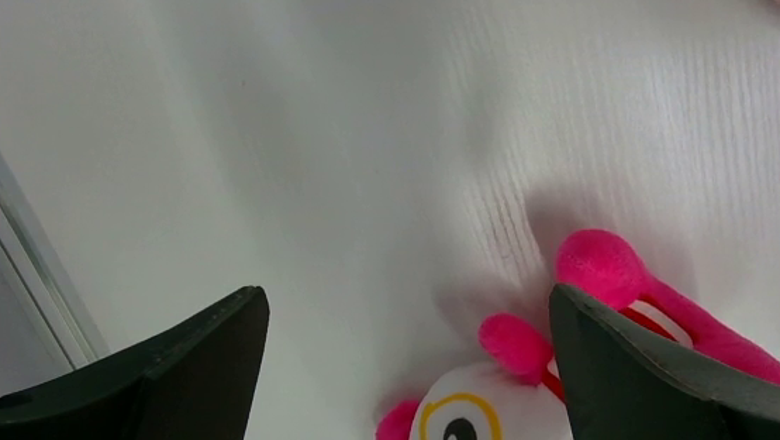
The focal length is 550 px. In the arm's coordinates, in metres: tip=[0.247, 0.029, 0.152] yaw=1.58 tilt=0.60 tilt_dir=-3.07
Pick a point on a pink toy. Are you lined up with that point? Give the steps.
Pink toy: at (594, 263)
Going straight down, the gripper lands at: (420, 194)
Gap right in the image ≈ 0.076 m
Gap up in the image ≈ -0.020 m
Image right, in the arm's axes = (cos(yaw), sin(yaw)) = (cos(1.58), sin(1.58)) = (-0.009, 1.000)
Image up, in the arm's axes = (-sin(yaw), cos(yaw)) = (-1.000, -0.009)
Move = gap right × image right + gap up × image up = 0.076 × (-0.009, 1.000) + (-0.020) × (-1.000, -0.009) = (0.019, 0.076) m
Goal = tip + move = (0.247, 0.029) + (0.019, 0.076) = (0.266, 0.105) m
Distance to move = √(0.019² + 0.076²) = 0.078 m
Lined up (within 0.02 m)? 0.078 ≥ 0.02, so no
